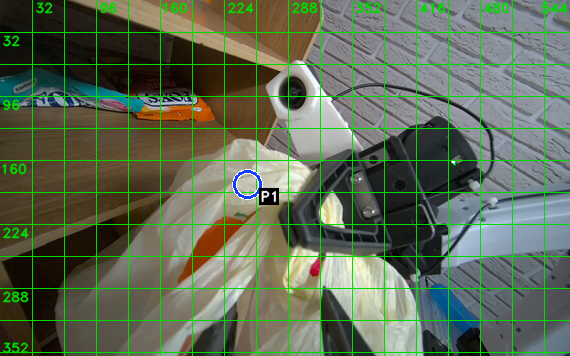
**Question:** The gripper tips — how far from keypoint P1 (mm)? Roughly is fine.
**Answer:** 54 millimeters.

